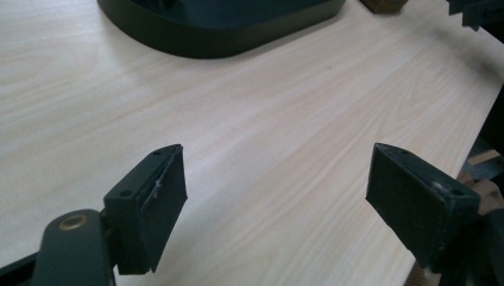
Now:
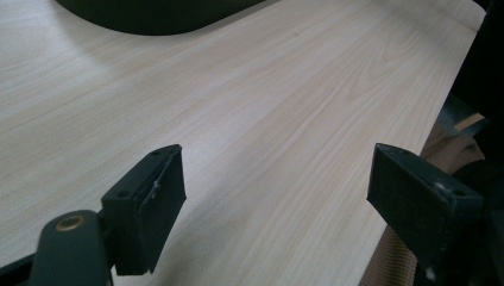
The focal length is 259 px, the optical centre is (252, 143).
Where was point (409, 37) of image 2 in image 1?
[438, 78]
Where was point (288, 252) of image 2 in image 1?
out of view
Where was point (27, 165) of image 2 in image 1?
[71, 180]
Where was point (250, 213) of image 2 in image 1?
[277, 250]
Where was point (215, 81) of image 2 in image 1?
[250, 110]
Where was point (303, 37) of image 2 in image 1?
[336, 71]
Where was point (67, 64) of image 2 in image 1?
[113, 82]
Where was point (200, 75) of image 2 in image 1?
[236, 102]
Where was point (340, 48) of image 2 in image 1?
[371, 84]
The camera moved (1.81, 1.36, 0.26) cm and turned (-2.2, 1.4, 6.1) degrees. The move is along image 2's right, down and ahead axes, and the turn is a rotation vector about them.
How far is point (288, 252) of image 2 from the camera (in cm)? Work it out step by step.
Same point in image 1: out of view, so can't triangulate
Depth by eye ~ 14.4 cm
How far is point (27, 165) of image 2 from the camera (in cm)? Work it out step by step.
Same point in image 1: (71, 180)
Lens distortion: small
Corrected for the turn = (71, 180) rotated by (2.2, -1.4, -6.1) degrees = (67, 190)
Shift in x = 67 - 27 = 40 px
Pixels from centre = 67 - 252 = -185 px
Depth = (focal length * move right - pixels from centre * move ahead) / shift = (259 * 1.81 - (-185) * 0.26) / 40 = (468.79 - (-48.1)) / 40 = 516.89 / 40 = 12.9 cm
